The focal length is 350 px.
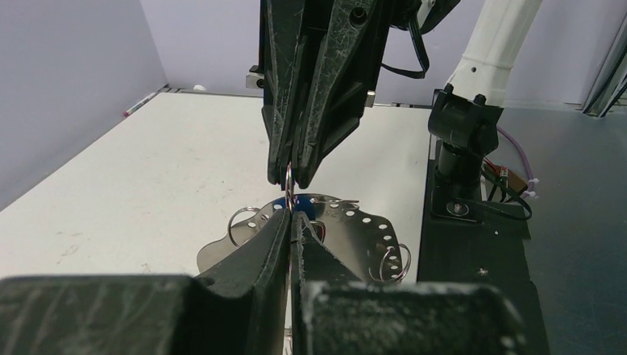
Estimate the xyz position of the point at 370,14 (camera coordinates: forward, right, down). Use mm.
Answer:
(156, 25, -73)

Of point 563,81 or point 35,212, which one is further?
point 563,81

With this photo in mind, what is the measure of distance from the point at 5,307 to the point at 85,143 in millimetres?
906

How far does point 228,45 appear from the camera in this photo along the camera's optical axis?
0.876m

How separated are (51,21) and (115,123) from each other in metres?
0.255

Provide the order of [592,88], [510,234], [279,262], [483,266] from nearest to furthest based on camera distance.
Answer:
[279,262] → [483,266] → [510,234] → [592,88]

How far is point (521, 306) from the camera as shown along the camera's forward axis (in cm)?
39.2

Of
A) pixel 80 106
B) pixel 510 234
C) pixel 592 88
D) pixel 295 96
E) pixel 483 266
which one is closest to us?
pixel 295 96

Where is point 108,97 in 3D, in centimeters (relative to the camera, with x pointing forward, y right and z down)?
(82.8, -49.9, -19.6)

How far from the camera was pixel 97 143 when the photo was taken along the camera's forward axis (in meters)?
0.751

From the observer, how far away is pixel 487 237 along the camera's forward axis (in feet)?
1.546

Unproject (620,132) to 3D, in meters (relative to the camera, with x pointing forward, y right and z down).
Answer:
(0.637, 0.554, -0.081)

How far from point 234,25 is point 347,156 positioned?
46.2 cm

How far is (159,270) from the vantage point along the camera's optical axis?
0.478 meters

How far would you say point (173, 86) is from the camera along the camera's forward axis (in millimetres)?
1010

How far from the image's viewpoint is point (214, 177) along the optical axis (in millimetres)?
626

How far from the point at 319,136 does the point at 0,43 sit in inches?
29.35

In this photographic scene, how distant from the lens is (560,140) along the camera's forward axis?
2.076 ft

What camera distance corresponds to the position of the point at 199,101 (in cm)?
87.2

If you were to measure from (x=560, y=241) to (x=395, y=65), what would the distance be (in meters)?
0.484

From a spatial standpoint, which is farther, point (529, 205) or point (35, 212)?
point (35, 212)

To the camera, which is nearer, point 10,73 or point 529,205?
point 529,205

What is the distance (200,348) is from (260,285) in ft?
0.098
